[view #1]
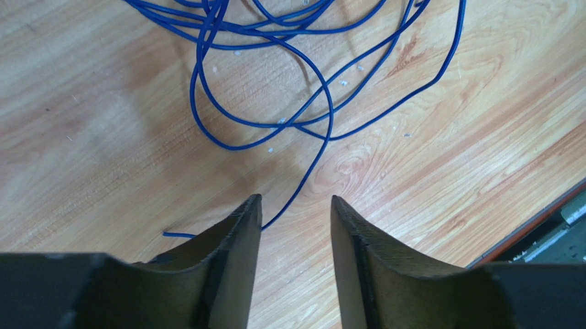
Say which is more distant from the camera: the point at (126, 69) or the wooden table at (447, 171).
the wooden table at (447, 171)
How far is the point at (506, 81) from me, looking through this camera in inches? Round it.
7 inches
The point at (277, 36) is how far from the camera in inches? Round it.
5 inches
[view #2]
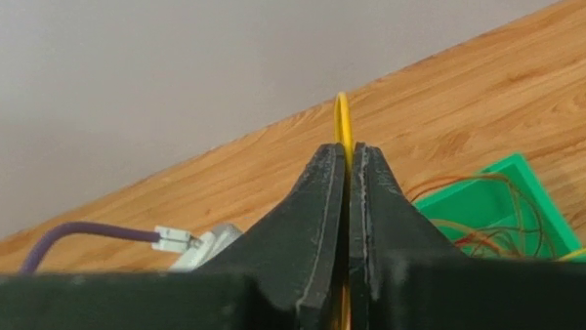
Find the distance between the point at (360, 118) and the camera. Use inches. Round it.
30 inches
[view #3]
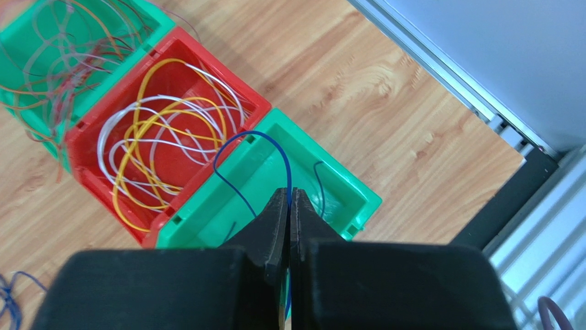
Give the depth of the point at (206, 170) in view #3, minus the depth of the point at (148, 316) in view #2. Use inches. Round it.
8 inches
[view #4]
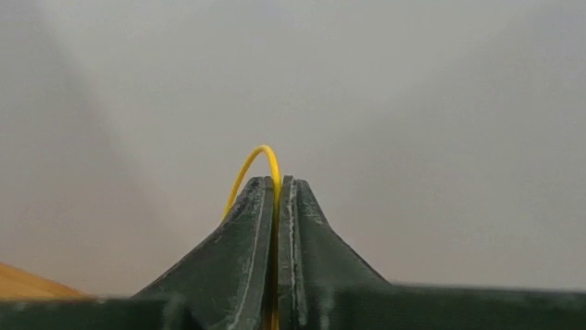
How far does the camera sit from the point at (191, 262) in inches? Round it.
4 inches
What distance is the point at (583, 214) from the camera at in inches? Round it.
25 inches
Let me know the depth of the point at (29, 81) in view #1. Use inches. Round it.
4 inches
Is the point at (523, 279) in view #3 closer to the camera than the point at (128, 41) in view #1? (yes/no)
no
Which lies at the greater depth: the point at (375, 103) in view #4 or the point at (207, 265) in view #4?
the point at (375, 103) in view #4
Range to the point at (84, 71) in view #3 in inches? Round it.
10 inches
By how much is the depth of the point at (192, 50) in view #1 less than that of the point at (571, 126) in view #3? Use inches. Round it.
8 inches
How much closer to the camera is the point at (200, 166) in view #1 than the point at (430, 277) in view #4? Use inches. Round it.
23 inches
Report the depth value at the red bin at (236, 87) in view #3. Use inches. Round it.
10 inches
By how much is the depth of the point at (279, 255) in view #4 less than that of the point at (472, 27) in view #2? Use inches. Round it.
25 inches
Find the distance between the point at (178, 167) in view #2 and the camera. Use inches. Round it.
33 inches
